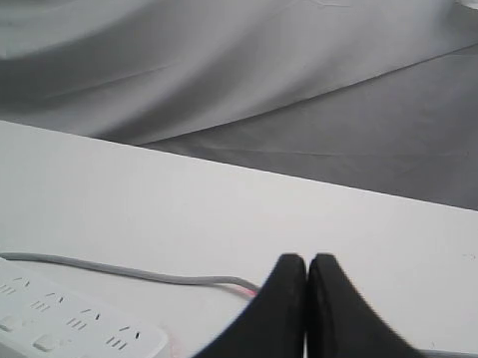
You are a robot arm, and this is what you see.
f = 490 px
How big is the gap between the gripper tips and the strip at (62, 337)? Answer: around 12.7 in
